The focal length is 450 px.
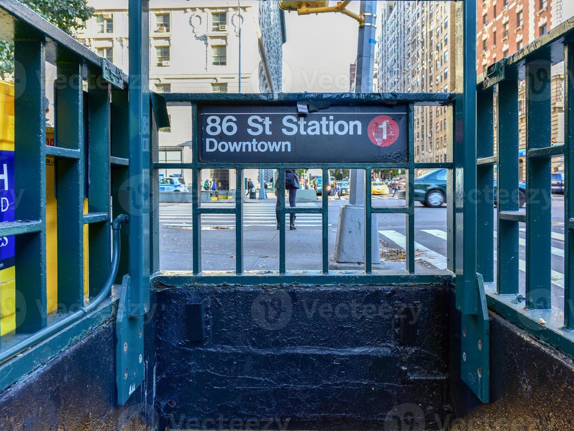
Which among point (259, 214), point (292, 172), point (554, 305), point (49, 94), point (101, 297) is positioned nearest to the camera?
point (101, 297)

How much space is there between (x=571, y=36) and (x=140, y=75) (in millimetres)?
2038

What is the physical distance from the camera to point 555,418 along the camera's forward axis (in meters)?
1.69

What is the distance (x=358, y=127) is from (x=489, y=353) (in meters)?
1.45

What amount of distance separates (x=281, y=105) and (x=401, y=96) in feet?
2.34

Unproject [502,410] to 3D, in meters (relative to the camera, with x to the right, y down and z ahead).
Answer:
(1.05, 0.94, 2.15)

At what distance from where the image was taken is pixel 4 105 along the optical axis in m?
1.84

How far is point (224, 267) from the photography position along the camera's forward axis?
511 cm

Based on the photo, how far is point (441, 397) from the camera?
277 centimetres

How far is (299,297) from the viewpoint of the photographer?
2.75 meters

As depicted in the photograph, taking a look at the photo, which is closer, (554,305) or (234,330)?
(234,330)

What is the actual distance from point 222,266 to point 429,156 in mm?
57675

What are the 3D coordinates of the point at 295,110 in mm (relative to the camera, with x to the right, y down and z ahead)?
(52, -629, 2705)

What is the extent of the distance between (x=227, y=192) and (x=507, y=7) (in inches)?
1315

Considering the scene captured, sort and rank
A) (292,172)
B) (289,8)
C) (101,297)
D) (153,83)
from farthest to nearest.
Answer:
(153,83), (292,172), (289,8), (101,297)

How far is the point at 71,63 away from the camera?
6.89 feet

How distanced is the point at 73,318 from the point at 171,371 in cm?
98

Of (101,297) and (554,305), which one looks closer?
(101,297)

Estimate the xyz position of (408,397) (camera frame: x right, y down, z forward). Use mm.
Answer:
(758, 1127, 2781)

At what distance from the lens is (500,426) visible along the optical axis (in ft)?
7.16

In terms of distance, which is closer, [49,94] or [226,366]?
[226,366]

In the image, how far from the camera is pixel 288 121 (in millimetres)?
2711

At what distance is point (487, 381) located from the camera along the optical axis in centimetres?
229
